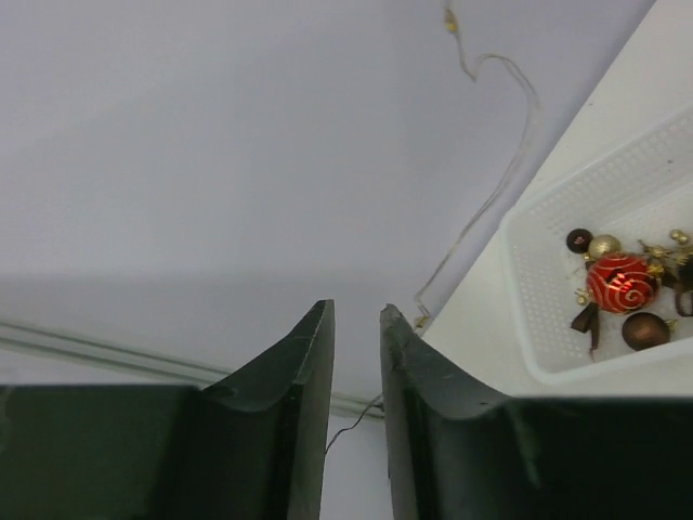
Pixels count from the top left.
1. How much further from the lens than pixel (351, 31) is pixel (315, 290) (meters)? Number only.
0.167
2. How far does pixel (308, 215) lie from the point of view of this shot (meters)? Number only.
0.663
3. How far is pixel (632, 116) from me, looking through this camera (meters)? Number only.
0.630
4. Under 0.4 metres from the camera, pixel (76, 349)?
No
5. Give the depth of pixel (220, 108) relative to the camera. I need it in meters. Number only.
0.557
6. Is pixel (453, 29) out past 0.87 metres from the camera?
No
